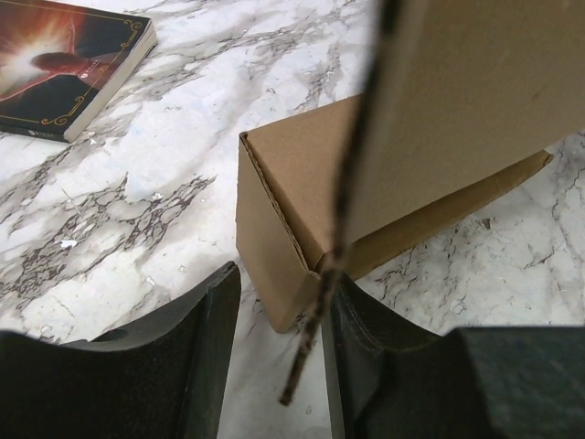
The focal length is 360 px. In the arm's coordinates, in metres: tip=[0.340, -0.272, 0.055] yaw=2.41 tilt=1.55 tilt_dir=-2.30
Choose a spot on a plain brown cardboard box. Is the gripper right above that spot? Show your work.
Plain brown cardboard box: pixel (494, 91)
Going straight down, the gripper lands at: (278, 268)
Offset right in the picture ≈ 0.061 m
Offset up in the picture ≈ 0.013 m
Picture right, in the arm's axes = (cos(yaw), sin(yaw)) = (cos(2.41), sin(2.41)) = (-0.744, 0.668)
Picture up, in the arm's axes = (-sin(yaw), cos(yaw)) = (-0.668, -0.744)
Move = offset right × picture right + offset up × picture up = 0.061 × (-0.744, 0.668) + 0.013 × (-0.668, -0.744) = (-0.054, 0.031) m
New position = tip + move = (0.340, -0.272) + (-0.054, 0.031) = (0.286, -0.241) m
Length of the move = √((-0.054)² + 0.031²) = 0.062 m
Lined up (within 0.02 m)? 0.062 ≥ 0.02, so no
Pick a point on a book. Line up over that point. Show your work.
Book: pixel (68, 57)
Going straight down, the gripper lands at: (278, 268)
Offset right in the picture ≈ -0.180 m
Offset up in the picture ≈ 0.212 m
Picture right, in the arm's axes = (cos(yaw), sin(yaw)) = (cos(2.41), sin(2.41)) = (-0.744, 0.668)
Picture up, in the arm's axes = (-sin(yaw), cos(yaw)) = (-0.668, -0.744)
Move = offset right × picture right + offset up × picture up = -0.180 × (-0.744, 0.668) + 0.212 × (-0.668, -0.744) = (-0.008, -0.278) m
New position = tip + move = (0.340, -0.272) + (-0.008, -0.278) = (0.332, -0.550) m
Length of the move = √((-0.008)² + (-0.278)²) = 0.278 m
Lined up to begin with (within 0.02 m)? 0.278 ≥ 0.02, so no
